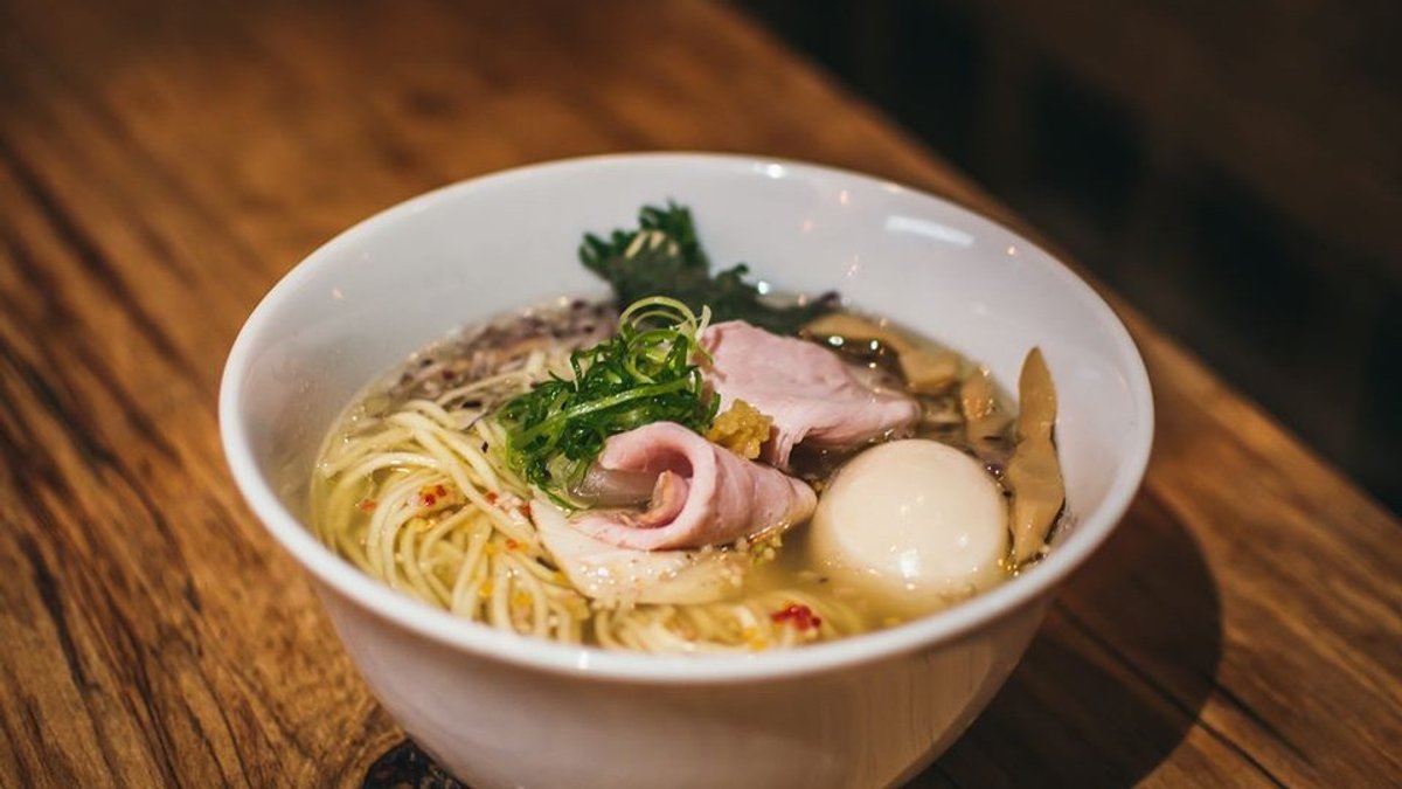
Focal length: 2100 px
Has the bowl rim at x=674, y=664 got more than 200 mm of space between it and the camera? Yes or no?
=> Yes
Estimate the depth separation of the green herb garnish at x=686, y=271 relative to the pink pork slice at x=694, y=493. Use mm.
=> ~91 mm
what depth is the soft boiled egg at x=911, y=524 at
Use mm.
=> ~491 mm
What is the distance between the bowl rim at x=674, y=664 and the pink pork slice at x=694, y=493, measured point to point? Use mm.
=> ~87 mm
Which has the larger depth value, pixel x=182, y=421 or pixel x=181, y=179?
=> Pixel x=181, y=179
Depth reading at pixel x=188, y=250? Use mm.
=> ~708 mm
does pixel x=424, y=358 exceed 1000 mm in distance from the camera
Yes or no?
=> No
